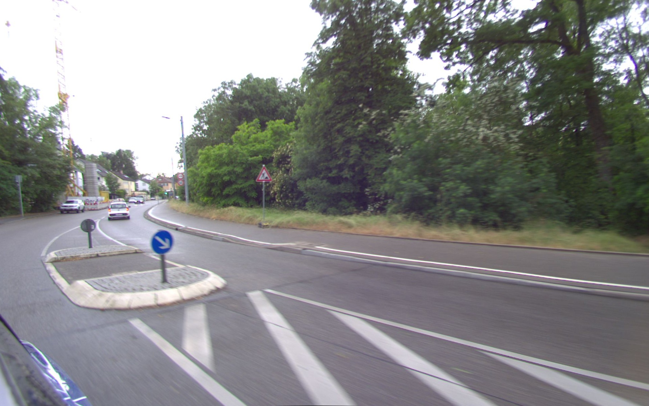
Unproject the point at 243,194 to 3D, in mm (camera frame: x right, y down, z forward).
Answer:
(-5883, -542, 26109)

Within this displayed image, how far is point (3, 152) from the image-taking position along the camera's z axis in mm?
32719

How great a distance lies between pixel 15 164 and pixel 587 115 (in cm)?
4927

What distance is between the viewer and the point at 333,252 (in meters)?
9.83

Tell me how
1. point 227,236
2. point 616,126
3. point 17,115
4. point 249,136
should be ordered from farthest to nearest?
point 17,115 > point 249,136 > point 616,126 > point 227,236

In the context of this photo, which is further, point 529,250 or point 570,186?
point 570,186

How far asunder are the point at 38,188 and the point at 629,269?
170 feet

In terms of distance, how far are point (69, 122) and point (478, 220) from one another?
58.6 meters

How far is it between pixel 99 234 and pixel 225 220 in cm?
669

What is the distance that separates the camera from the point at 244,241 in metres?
13.6

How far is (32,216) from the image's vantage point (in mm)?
35358

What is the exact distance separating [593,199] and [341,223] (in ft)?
41.3

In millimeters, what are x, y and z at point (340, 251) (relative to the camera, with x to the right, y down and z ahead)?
(607, 1422, 9919)

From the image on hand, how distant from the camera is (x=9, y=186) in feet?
103

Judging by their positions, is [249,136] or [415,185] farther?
[249,136]

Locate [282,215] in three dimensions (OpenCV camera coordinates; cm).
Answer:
(-216, 79, 1974)

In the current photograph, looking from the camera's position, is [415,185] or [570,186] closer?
[415,185]

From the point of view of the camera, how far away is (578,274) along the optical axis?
6391 millimetres

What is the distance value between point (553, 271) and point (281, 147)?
1988 cm

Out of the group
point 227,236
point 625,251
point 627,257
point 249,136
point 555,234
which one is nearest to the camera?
point 627,257

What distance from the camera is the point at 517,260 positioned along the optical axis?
7682mm

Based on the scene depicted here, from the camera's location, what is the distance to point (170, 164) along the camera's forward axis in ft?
207

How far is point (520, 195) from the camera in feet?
41.4
